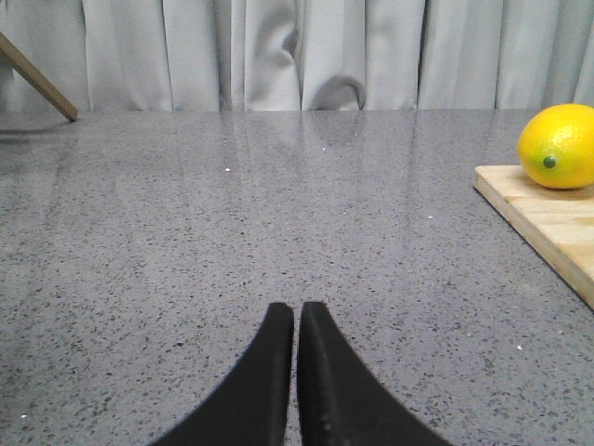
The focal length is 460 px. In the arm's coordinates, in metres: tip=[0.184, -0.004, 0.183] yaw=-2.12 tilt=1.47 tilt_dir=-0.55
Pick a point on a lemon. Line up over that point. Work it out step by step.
Lemon: at (558, 146)
Where the gripper would land: below the picture
Error right in the picture ≈ 0.191 m
Error up in the picture ≈ 0.225 m
Picture right, in the arm's axes = (cos(yaw), sin(yaw)) = (cos(-2.12), sin(-2.12)) = (-0.522, -0.853)
Picture up, in the arm's axes = (-sin(yaw), cos(yaw)) = (0.853, -0.522)
Move = error right * picture right + error up * picture up = 0.191 * (-0.522, -0.853) + 0.225 * (0.853, -0.522) = (0.092, -0.280) m
New position = tip + move = (0.184, -0.004) + (0.092, -0.280) = (0.276, -0.284) m
Length of the move = sqrt(0.092^2 + (-0.280)^2) = 0.295 m
Already lined up (within 0.02 m)? 0.295 >= 0.02, so no
